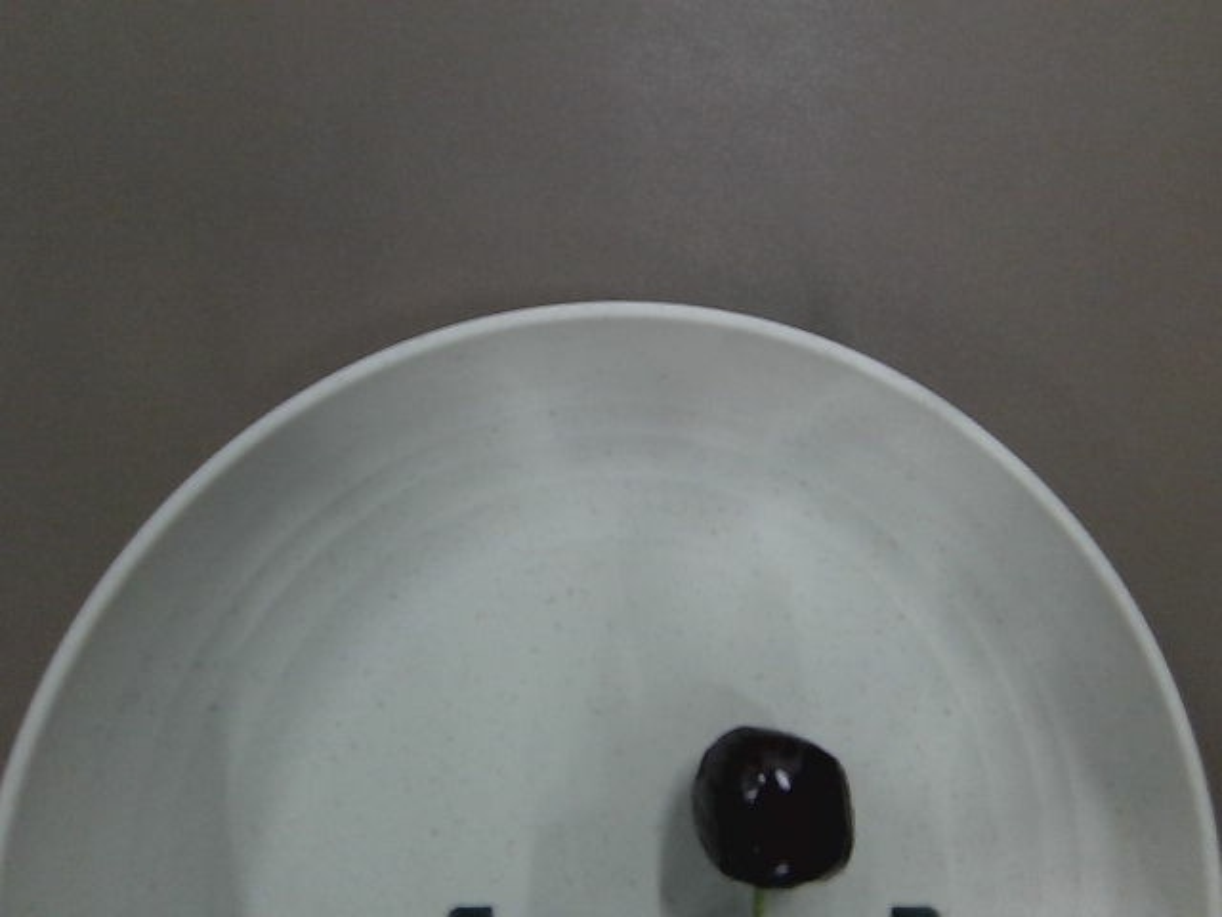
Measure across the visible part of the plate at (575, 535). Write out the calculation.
Actual size ~ 17.0 cm
Edge pixels: (83, 610), (1137, 610)
Size in pixels = 1137 - 83 = 1054 px
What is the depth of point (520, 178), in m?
0.181
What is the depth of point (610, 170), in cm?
18.3
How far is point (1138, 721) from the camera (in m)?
0.153
